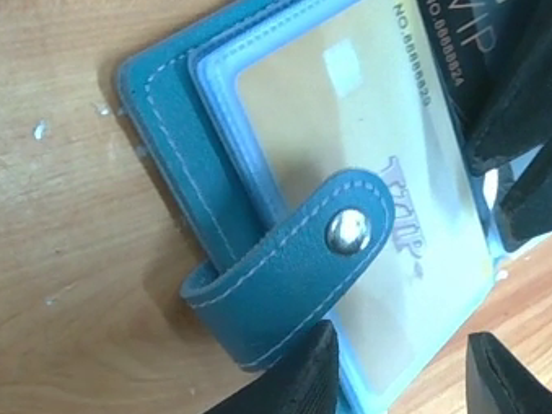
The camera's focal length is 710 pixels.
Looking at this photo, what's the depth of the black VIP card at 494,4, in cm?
About 17.5 cm
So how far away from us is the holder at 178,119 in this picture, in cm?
About 13.4 cm
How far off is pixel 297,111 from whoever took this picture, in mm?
About 144 mm
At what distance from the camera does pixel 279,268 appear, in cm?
About 13.3 cm
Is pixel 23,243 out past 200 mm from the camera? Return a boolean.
False
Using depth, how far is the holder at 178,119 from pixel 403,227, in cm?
About 6.1 cm
